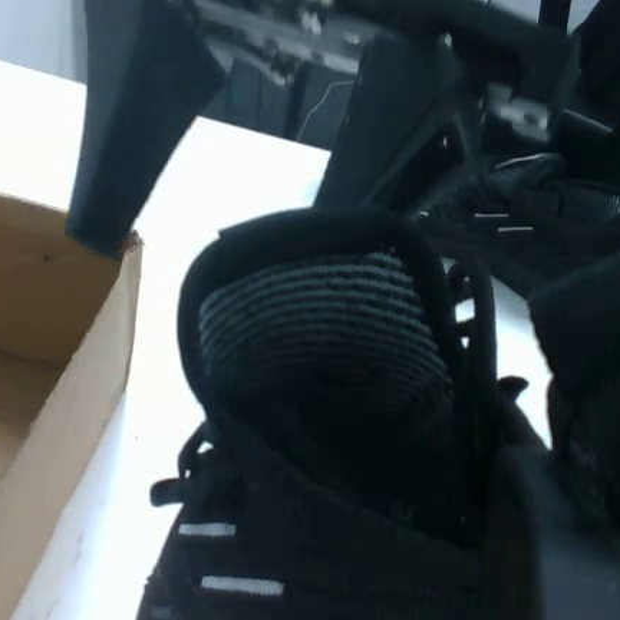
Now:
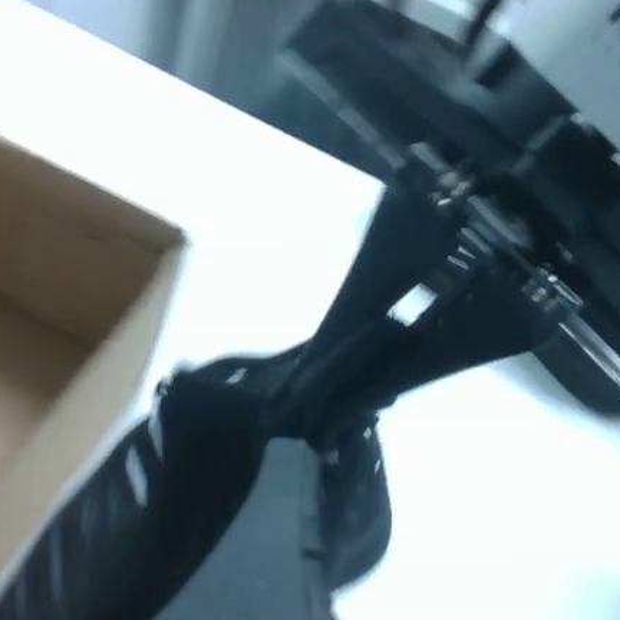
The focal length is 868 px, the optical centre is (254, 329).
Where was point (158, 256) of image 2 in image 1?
[116, 263]
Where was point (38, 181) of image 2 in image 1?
out of view
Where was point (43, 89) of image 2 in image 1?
out of view
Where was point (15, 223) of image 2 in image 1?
out of view
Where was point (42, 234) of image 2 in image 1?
out of view
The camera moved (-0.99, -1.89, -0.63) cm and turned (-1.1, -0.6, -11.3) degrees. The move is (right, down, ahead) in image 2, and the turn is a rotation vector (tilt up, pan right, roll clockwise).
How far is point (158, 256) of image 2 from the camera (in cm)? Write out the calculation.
Same point in image 1: (116, 263)
Lens distortion: small
Corrected for the turn = (116, 263) rotated by (1.1, 0.6, 11.3) degrees = (142, 222)
Disparity in y = 222 - 256 = -34 px
Pixels from centre = 222 - 329 = -107 px
Depth = (focal length * move down - pixels from centre * move ahead) / disparity = (868 * (-1.89) - (-107) * (-0.63)) / (-34) = (-1640.52 - 67.41) / (-34) = -1707.93 / (-34) = 50.2 cm
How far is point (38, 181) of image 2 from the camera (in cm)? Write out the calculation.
Same point in image 1: out of view, so can't triangulate
Depth ~ 50.0 cm
